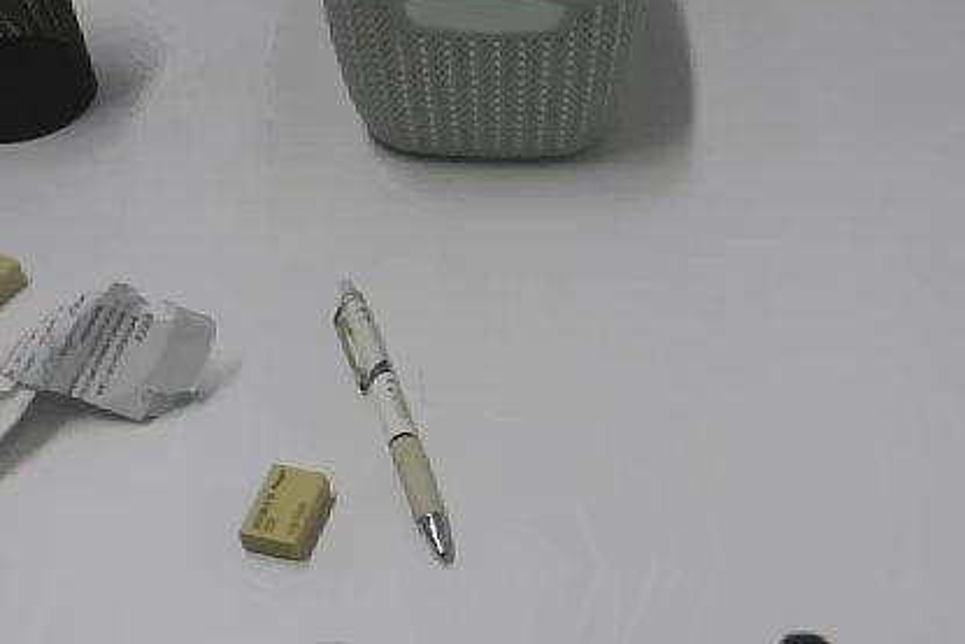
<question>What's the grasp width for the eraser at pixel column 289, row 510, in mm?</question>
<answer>25 mm.</answer>
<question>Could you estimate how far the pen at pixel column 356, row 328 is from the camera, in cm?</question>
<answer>46.2 cm.</answer>
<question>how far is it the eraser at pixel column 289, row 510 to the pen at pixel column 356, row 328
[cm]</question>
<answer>9.5 cm.</answer>
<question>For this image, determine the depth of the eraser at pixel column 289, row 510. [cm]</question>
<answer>40.1 cm.</answer>
